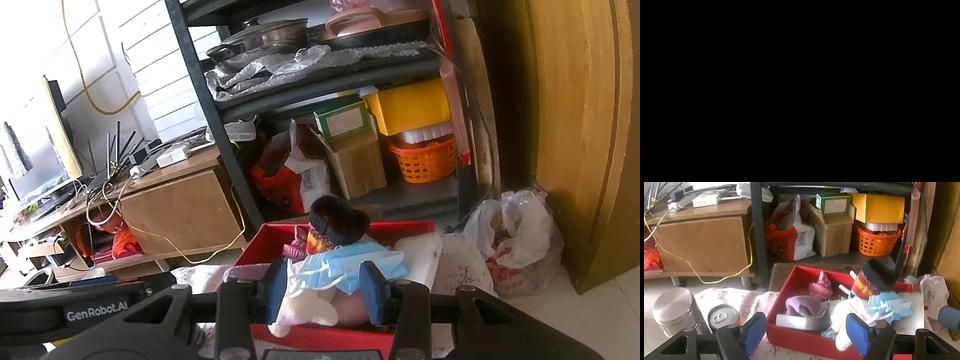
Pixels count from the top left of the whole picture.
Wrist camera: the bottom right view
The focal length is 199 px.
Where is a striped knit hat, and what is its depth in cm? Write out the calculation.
Position in the image: (872, 282)
Edges: (858, 272), (888, 291)
Apparent size = sqrt((888 - 858)^2 + (291 - 272)^2) = 36 px
True size ≈ 6.0 cm
Distance from the camera = focal length * true size / apparent size = 199 * 6.0 / 36 = 33.2 cm
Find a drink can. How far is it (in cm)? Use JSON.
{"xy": [722, 318], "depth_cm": 28.0}
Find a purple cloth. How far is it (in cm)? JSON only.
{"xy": [800, 304], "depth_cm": 30.5}
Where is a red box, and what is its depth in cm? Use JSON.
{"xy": [807, 344], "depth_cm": 33.0}
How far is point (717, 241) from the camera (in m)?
0.664
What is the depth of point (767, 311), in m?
0.438
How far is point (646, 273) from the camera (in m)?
0.707
